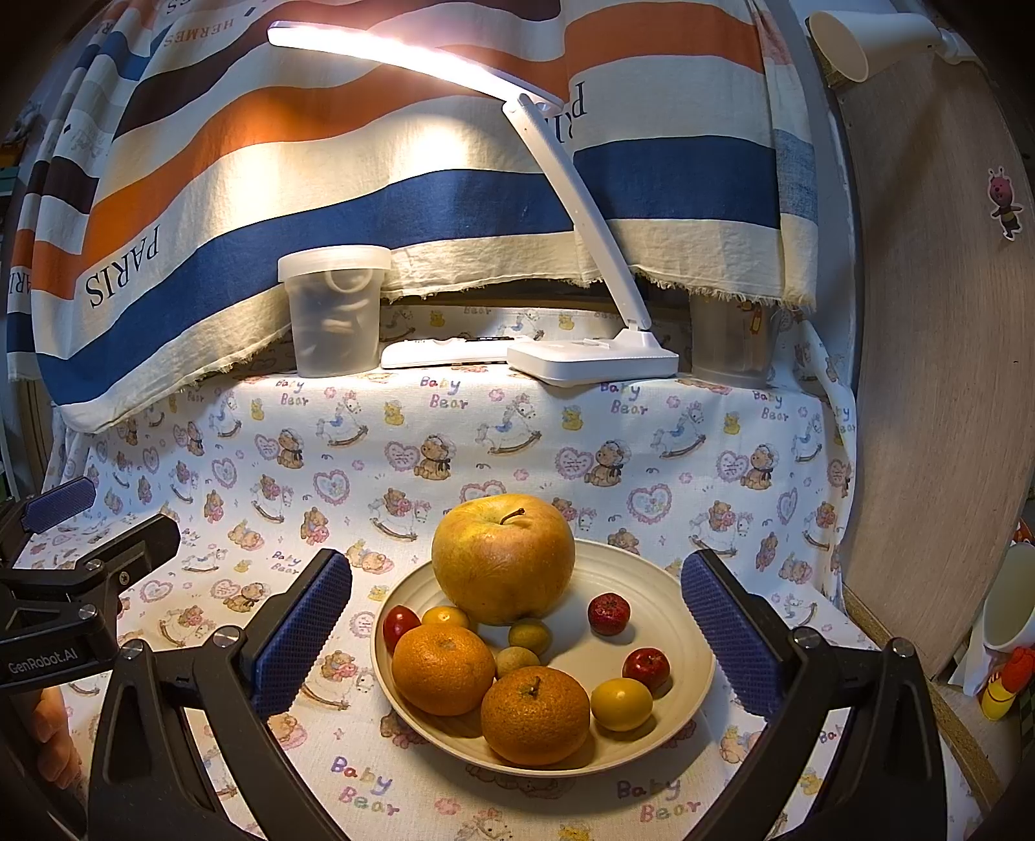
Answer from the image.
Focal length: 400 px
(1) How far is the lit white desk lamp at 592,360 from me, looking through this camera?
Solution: Maybe 269 mm.
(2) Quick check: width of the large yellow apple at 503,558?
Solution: Looks like 83 mm.
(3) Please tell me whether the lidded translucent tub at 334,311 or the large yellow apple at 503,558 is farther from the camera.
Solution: It would be the lidded translucent tub.
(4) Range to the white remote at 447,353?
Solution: Looks like 333 mm.
